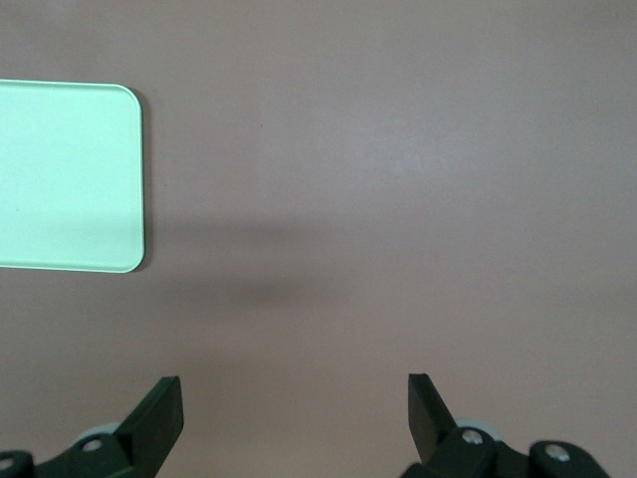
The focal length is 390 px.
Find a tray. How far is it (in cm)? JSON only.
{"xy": [72, 181], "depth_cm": 55.2}
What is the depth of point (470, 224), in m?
0.55
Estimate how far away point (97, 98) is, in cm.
53.4
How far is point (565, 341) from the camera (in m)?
0.57
